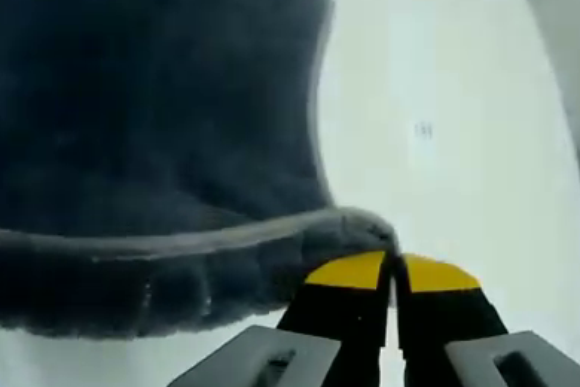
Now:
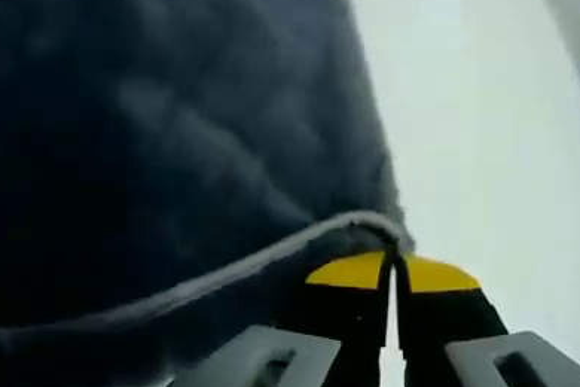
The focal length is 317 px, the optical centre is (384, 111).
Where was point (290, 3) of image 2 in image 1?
[288, 204]
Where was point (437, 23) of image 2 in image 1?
[411, 176]
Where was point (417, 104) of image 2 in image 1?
hidden
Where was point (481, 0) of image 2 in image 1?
[465, 124]
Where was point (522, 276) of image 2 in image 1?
hidden
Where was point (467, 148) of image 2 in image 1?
hidden
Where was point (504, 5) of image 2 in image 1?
[494, 113]
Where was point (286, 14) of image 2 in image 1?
[285, 214]
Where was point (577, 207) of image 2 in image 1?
[537, 292]
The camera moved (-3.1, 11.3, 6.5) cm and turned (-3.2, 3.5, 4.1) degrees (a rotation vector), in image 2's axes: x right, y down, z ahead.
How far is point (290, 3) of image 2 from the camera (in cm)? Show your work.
Same point in image 1: (288, 204)
Lens distortion: too large to triangulate
Estimated depth ≈ 14.5 cm
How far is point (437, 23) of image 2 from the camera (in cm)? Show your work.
Same point in image 1: (411, 176)
Lens distortion: small
Corrected for the turn = (411, 176) rotated by (3.2, -3.5, -4.1) degrees = (395, 156)
Shift in y = 156 − 23 = 133 px
Pixels from centre = 156 − 111 = 45 px
Depth = (focal length × move down − pixels from centre × move ahead) / shift = (317 × 11.3 − 45 × 6.5) / 133 = (3582.1 − 292.5) / 133 = 3289.6 / 133 = 24.7 cm
